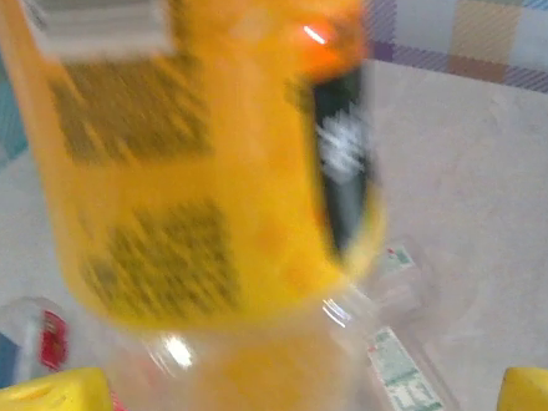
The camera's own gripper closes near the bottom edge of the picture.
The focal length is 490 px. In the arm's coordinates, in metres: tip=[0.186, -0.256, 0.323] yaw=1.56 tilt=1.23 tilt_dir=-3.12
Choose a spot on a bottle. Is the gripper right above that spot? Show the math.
Bottle: pixel (201, 146)
Going straight down, the gripper lands at: (304, 394)
Offset right in the image ≈ -0.009 m
Offset up in the image ≈ 0.012 m
Image right, in the arm's axes = (cos(yaw), sin(yaw)) = (cos(1.56), sin(1.56)) = (0.011, 1.000)
Image up, in the arm's axes = (-sin(yaw), cos(yaw)) = (-1.000, 0.011)
Move = offset right × image right + offset up × image up = -0.009 × (0.011, 1.000) + 0.012 × (-1.000, 0.011) = (-0.012, -0.009) m
New position = tip + move = (0.186, -0.256) + (-0.012, -0.009) = (0.174, -0.265) m
Distance to move = √((-0.012)² + (-0.009)²) = 0.015 m
Lined up (within 0.02 m)? 0.015 < 0.02, so yes
